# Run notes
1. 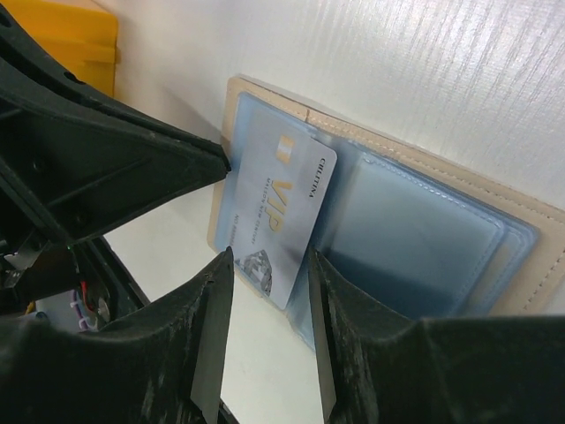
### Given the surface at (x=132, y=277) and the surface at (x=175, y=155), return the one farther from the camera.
The surface at (x=132, y=277)

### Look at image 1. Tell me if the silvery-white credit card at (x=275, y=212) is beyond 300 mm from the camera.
No

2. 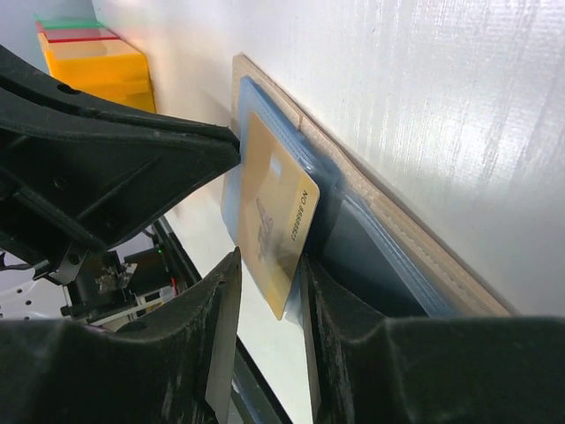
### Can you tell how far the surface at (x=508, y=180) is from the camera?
About 72 mm

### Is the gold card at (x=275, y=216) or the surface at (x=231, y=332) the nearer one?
The surface at (x=231, y=332)

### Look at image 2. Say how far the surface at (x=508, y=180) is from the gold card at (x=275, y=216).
About 87 mm

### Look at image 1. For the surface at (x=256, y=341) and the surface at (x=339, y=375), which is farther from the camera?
The surface at (x=256, y=341)

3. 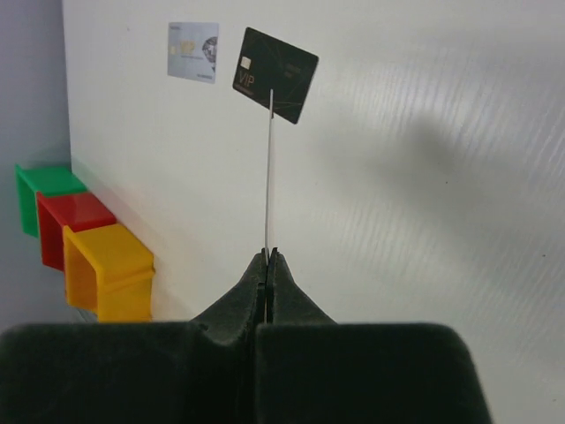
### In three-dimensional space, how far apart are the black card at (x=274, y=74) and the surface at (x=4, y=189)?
About 626 mm

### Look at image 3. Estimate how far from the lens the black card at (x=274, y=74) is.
About 285 mm

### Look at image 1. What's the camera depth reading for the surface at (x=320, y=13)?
About 137 mm

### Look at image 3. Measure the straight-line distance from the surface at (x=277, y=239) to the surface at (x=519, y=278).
About 188 mm

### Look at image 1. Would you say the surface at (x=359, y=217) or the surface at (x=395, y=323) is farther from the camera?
The surface at (x=359, y=217)

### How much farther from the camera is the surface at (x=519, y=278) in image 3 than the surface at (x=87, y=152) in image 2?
46 mm

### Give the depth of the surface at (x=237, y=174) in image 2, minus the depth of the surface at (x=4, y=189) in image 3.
-462 mm

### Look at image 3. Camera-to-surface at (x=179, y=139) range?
About 394 mm

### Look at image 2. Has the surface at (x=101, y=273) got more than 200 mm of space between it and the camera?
Yes

